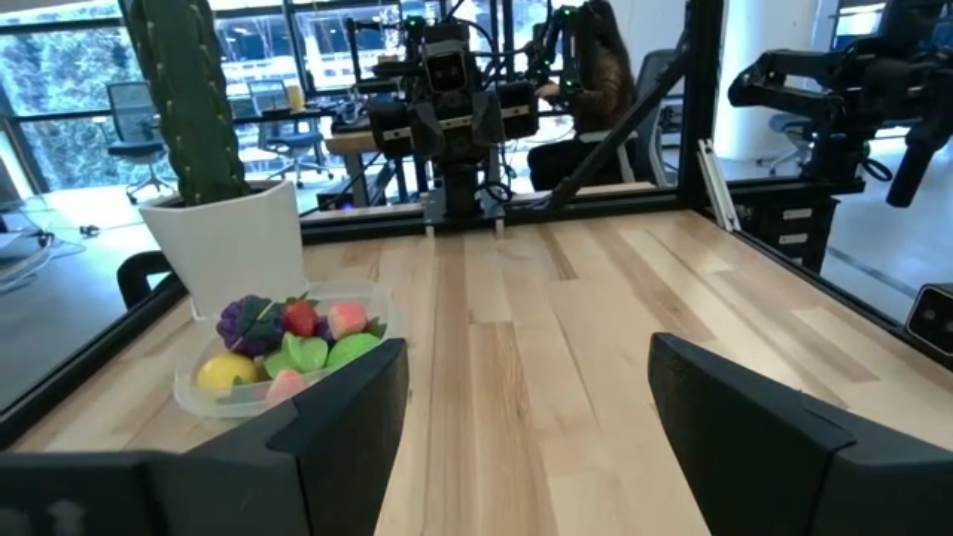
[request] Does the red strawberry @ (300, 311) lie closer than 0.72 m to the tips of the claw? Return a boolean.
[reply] True
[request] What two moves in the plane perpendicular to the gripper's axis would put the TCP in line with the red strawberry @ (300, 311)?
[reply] 0.168 m to the left, then 0.119 m down
